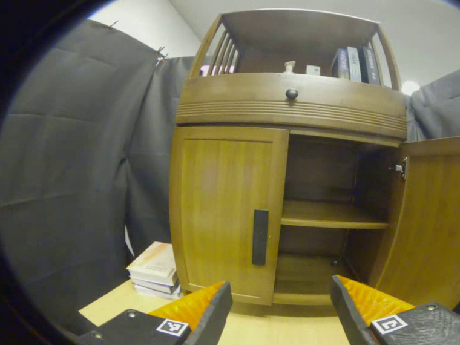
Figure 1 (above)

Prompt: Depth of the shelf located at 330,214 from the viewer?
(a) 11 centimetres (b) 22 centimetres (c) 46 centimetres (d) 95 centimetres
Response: c

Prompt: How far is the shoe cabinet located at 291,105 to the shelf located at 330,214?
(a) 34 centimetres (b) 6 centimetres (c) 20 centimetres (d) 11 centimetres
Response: a

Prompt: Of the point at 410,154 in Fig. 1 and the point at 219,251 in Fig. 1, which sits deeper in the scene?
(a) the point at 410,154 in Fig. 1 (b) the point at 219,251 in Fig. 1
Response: b

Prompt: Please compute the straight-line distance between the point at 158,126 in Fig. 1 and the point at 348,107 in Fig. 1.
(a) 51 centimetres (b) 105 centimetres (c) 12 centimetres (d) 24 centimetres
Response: b

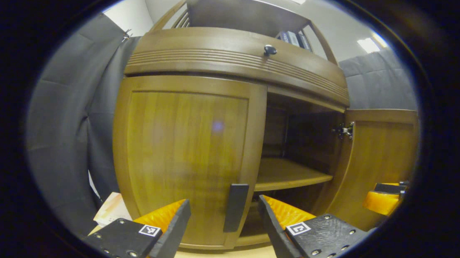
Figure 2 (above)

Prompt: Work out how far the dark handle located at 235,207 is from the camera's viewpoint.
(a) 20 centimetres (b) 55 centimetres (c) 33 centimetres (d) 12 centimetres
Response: a

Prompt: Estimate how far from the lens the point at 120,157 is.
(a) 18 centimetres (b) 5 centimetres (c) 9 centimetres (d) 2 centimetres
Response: a

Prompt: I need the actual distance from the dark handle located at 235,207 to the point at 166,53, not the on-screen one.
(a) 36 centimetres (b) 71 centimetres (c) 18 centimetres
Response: a

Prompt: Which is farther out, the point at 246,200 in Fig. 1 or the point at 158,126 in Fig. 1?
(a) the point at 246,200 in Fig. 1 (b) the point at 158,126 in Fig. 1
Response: b

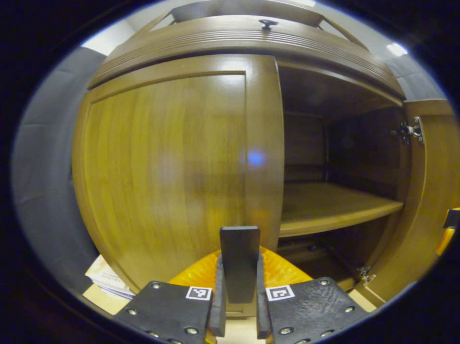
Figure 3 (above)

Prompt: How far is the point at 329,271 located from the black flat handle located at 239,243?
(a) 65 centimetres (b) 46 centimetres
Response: b

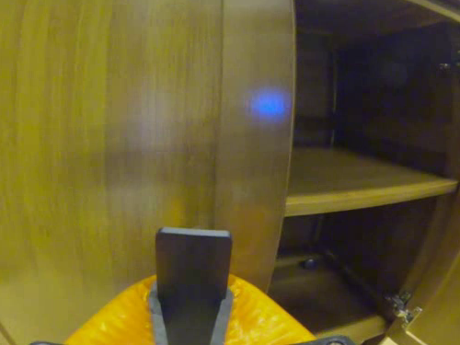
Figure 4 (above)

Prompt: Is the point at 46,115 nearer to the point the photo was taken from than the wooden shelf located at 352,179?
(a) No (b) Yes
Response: b

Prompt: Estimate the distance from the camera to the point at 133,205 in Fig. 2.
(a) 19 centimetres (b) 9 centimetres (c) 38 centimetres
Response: a

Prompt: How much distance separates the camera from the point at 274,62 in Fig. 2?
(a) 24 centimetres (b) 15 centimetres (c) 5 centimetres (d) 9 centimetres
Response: a

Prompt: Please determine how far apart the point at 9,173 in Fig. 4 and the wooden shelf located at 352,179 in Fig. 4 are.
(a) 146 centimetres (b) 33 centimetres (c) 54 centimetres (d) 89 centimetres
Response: b

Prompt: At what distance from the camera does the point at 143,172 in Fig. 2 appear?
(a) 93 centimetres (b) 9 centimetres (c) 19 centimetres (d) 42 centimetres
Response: c

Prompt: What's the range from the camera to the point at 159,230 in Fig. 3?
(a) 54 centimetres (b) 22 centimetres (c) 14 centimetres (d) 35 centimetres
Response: c

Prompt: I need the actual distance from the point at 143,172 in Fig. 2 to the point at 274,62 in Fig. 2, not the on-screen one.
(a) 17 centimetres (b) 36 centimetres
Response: b

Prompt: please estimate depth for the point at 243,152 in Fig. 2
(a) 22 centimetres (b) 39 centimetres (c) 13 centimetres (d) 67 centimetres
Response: a

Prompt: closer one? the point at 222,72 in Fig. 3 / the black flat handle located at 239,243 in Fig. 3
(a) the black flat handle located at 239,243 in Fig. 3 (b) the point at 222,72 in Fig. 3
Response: a

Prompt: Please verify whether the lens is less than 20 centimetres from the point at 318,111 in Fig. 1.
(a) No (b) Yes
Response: a

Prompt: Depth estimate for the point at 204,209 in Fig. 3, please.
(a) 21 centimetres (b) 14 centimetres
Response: b

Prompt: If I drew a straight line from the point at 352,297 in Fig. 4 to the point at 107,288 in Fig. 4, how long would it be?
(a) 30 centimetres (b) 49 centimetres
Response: b

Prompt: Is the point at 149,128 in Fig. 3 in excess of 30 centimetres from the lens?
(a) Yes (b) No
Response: b

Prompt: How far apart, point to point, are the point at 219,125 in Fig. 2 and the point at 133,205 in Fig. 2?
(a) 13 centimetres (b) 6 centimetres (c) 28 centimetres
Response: c

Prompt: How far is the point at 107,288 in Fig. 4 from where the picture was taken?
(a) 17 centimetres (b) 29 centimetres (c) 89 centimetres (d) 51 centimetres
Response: a

